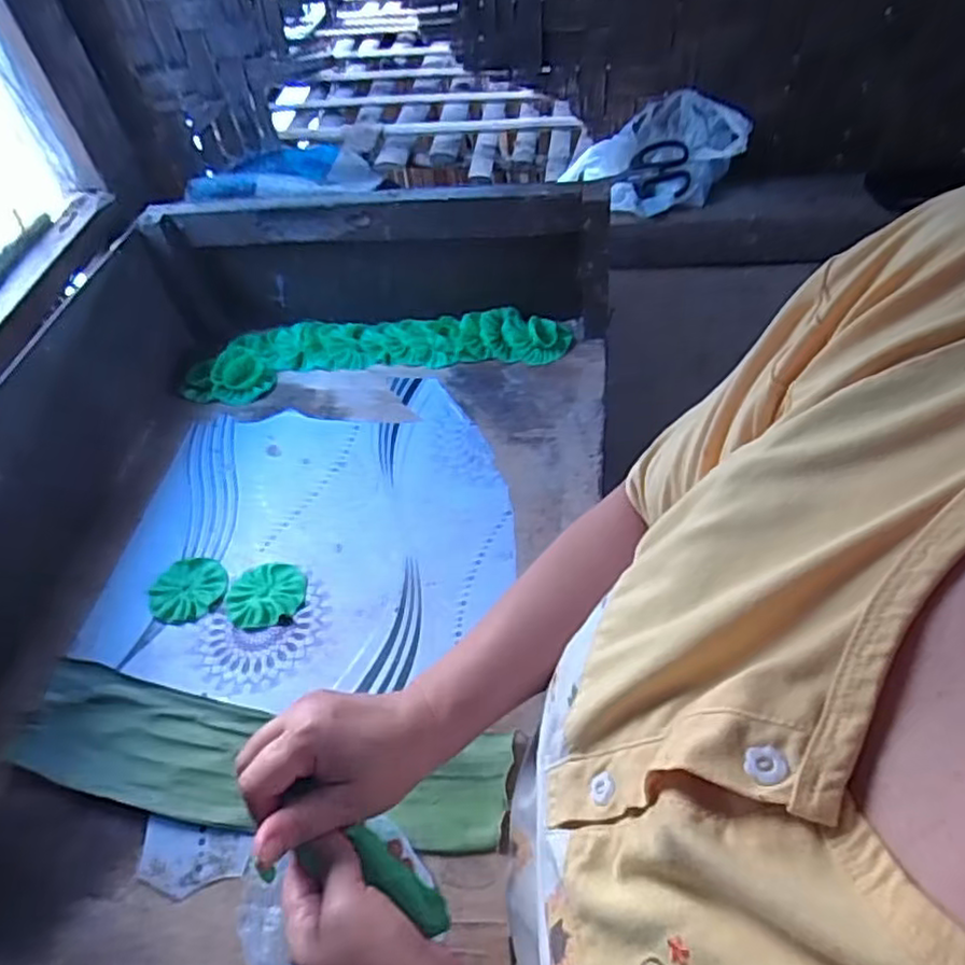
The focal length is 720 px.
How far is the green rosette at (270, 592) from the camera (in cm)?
69.2
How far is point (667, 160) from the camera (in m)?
0.825
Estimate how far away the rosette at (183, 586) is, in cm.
70.5
